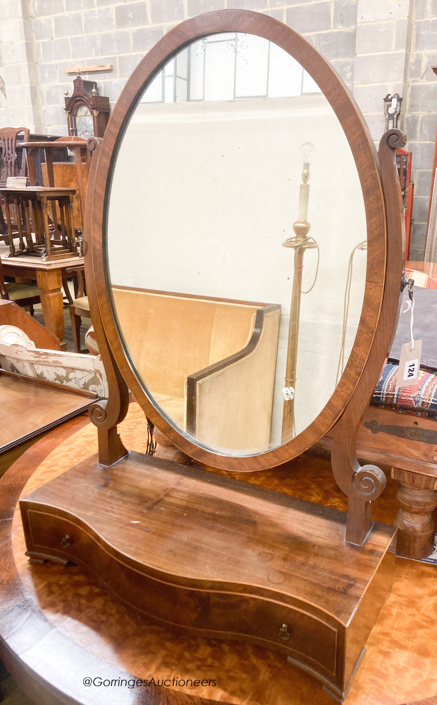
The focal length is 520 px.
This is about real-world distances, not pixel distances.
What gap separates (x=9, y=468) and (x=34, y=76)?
4.88 meters

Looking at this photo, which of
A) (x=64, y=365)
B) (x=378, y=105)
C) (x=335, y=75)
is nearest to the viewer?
(x=335, y=75)

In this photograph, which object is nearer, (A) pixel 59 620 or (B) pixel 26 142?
(A) pixel 59 620

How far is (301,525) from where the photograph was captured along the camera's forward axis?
26.7 inches

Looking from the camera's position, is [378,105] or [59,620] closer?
[59,620]

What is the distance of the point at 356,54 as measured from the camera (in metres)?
2.99

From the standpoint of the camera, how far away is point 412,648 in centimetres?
61

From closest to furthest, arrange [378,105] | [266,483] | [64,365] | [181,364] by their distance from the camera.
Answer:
[181,364]
[266,483]
[64,365]
[378,105]

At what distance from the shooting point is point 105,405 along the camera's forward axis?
2.73ft

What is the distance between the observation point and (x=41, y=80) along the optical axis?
4.82m

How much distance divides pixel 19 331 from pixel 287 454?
4.36 ft

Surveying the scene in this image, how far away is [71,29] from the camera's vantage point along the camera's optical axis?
175 inches

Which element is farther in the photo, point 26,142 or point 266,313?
point 26,142

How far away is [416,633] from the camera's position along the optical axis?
63cm

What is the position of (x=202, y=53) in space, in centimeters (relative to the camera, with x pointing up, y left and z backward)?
(35, 2, -61)

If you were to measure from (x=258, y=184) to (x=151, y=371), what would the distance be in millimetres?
311

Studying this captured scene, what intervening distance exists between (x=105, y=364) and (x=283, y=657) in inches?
18.5

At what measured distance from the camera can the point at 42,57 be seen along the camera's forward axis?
4742mm

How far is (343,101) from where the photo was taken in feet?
1.72

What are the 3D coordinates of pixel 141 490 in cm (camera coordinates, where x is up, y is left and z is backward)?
(-21, 11, -77)

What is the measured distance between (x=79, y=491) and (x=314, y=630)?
0.39 metres

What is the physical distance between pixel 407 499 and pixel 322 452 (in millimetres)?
328

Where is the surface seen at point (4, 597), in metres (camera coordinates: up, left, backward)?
(-0.34, 0.30, -0.71)
